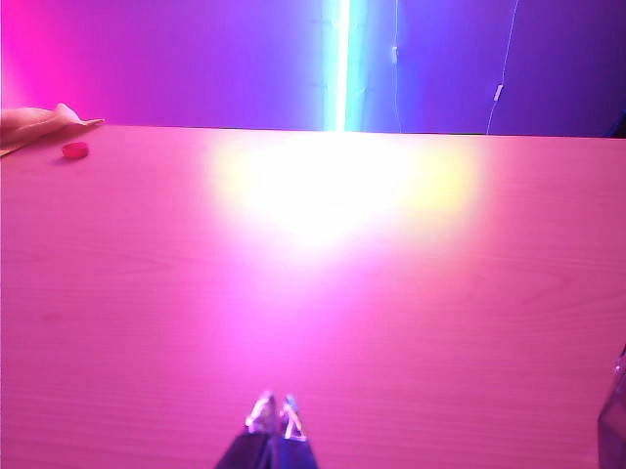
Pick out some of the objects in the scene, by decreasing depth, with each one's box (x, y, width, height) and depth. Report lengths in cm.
glowing light tube: [335, 0, 16, 131]; 169.7 cm
orange cloth: [0, 104, 104, 53]; 64.3 cm
small red object: [63, 142, 26, 17]; 60.9 cm

